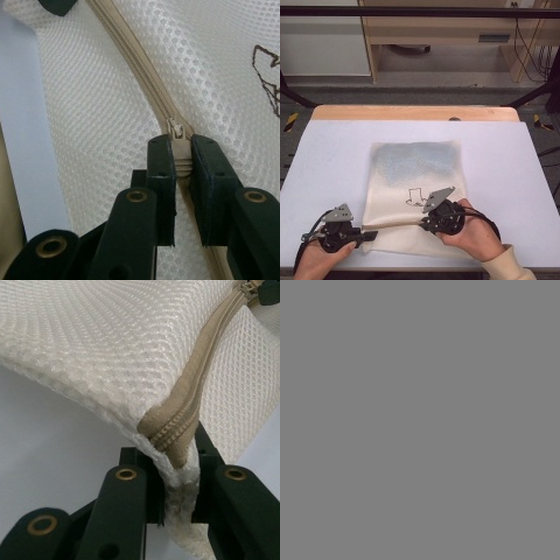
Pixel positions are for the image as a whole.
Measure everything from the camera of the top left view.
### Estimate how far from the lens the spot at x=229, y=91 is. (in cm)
10.4 centimeters

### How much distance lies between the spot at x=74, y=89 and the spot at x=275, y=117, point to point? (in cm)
12.0 centimeters

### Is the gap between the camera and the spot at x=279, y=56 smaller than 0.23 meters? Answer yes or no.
yes

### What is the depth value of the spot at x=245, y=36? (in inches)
6.4 inches

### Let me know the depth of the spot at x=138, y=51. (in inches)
4.3 inches

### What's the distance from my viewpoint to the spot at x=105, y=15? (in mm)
120 millimeters

